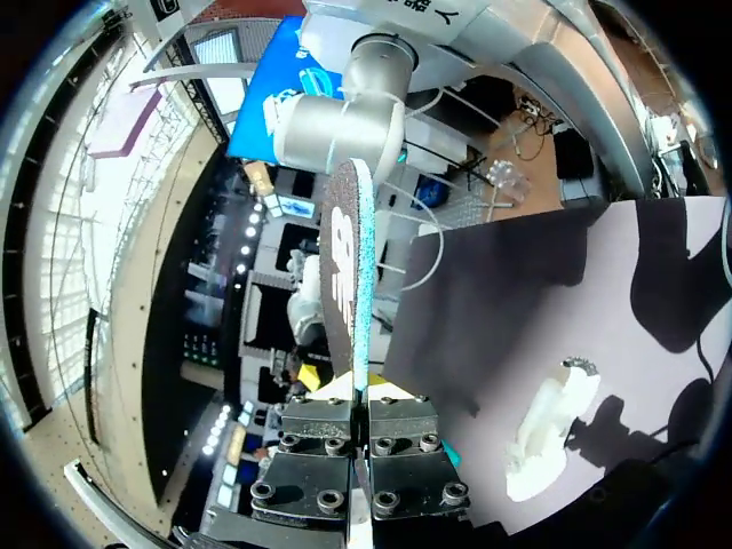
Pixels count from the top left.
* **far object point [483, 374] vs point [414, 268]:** point [414, 268]
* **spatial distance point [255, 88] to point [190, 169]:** 4731 millimeters
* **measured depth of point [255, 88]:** 931 millimeters
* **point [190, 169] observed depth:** 4001 millimeters
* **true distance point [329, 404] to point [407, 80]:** 451 millimeters
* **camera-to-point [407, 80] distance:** 301 millimeters
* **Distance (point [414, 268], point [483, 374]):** 590 millimeters
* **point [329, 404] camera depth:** 84 millimeters
